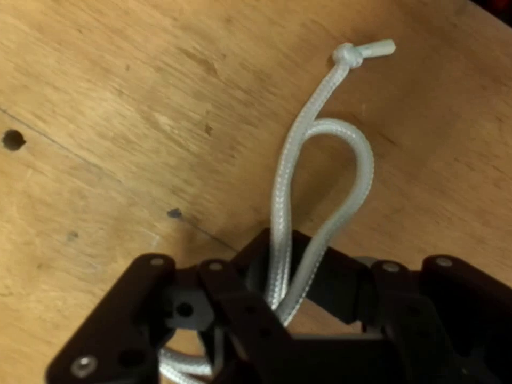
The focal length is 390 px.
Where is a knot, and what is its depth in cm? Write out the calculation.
Pixel: (346, 55)
Edge pixels: (334, 50), (363, 60)
Apparent size = √((363 − 334)² + (60 − 50)²) = 31 px
True size ≈ 1.2 cm
Depth = focal length × true size ÷ apparent size = 390 × 1.2 ÷ 31 = 15.1 cm
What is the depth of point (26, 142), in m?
0.173
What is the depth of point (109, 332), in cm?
9.4
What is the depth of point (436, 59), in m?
0.167
